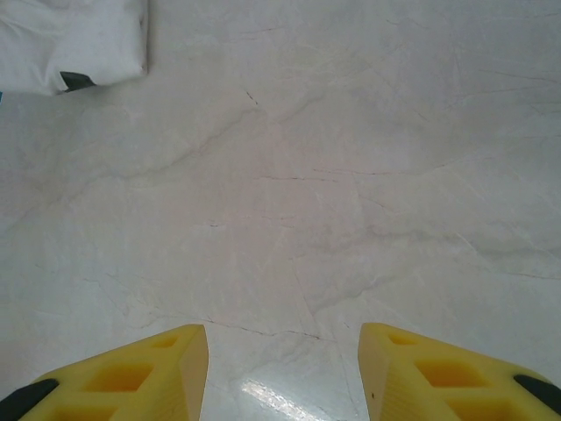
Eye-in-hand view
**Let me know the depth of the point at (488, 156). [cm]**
19.8 cm

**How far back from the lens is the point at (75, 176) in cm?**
41.9 cm

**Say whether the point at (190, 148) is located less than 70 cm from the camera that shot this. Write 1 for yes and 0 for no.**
1

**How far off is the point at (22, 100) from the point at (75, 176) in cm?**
21.6 cm

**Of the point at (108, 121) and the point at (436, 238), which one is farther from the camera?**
the point at (108, 121)

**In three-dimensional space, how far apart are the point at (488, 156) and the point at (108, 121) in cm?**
38.2 cm

